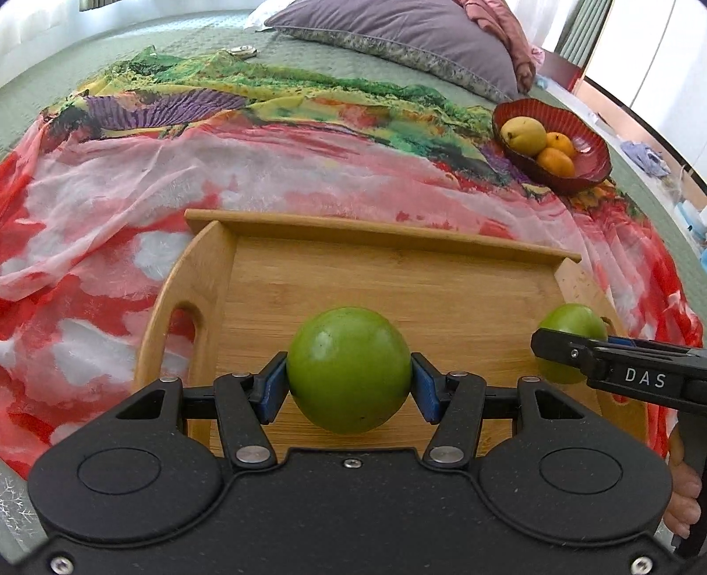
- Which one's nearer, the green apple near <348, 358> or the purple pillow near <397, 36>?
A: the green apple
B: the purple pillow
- A
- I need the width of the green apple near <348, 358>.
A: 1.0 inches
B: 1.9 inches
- B
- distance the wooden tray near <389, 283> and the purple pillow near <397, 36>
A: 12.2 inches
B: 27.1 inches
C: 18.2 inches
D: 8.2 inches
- B
